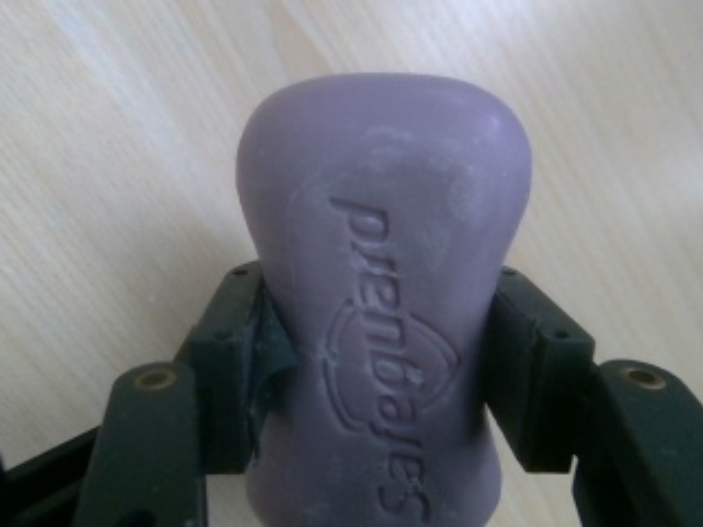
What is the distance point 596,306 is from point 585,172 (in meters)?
0.067

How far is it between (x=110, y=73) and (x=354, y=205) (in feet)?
0.343

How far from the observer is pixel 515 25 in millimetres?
230

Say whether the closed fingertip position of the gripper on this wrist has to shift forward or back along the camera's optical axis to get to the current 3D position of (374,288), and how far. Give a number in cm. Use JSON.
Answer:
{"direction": "back", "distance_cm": 3.9}

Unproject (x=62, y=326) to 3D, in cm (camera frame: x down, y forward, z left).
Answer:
(1.6, 12.0, 7.5)

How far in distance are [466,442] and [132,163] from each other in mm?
114

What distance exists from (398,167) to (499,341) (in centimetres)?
3.6

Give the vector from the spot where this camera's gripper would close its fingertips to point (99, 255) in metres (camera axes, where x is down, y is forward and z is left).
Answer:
(-0.009, 0.014, 0.072)

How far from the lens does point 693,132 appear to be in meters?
0.309

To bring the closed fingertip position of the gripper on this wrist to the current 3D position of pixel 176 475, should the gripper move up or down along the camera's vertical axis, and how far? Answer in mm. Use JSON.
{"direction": "down", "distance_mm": 16}

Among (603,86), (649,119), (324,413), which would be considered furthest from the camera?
(649,119)

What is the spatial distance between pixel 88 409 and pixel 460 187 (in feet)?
0.363

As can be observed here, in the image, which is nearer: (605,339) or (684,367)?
(605,339)

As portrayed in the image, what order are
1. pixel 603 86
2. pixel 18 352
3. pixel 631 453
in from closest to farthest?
pixel 631 453
pixel 18 352
pixel 603 86

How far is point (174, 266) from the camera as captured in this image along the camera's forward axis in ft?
0.448

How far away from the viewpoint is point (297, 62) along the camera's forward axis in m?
0.166

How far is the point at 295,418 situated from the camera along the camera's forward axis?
3.13 inches

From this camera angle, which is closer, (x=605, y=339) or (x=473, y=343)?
(x=473, y=343)

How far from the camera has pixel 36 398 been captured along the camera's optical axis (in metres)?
0.115

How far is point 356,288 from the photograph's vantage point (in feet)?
0.241

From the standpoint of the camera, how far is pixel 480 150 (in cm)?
6.9

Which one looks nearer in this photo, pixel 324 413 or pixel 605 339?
pixel 324 413

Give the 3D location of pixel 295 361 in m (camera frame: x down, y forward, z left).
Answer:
(0.016, 0.078, 0.009)

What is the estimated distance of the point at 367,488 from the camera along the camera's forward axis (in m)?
0.079

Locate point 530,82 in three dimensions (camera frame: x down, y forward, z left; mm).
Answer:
(-86, 231, -85)

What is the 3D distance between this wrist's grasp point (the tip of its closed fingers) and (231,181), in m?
0.063

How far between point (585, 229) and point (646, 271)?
2.16 inches
